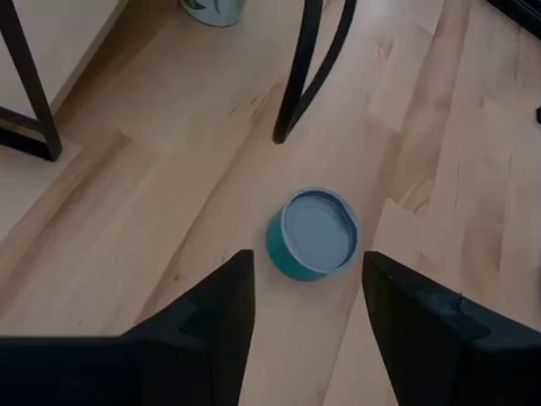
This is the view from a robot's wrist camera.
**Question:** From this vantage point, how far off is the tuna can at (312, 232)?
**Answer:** Roughly 27.1 centimetres

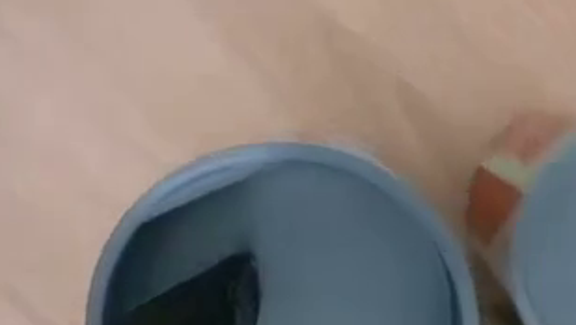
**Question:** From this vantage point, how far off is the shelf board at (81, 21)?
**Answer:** Roughly 18.8 centimetres

